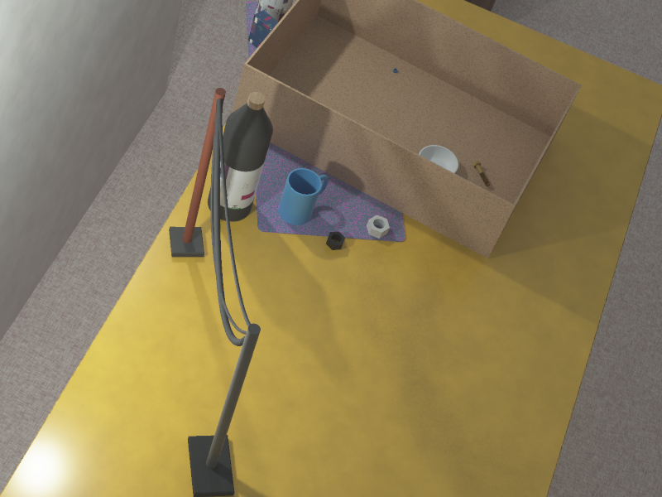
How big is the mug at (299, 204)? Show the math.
Actual size ≈ 11.1 cm
Endpoints: (293, 223), (311, 170)
Size in pixels = √((311 - 293)² + (223 - 170)²) = 56 px
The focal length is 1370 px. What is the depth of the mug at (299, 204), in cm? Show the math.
Depth = focal length · actual size / size in pixels = 1370 · 11.1 / 56 = 271.6 cm
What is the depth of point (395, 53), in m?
3.055
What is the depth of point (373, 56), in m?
3.043
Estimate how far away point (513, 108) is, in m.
3.008
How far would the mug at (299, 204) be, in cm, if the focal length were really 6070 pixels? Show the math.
Depth = focal length · actual size / size in pixels = 6070 · 11.1 / 56 = 1203.2 cm
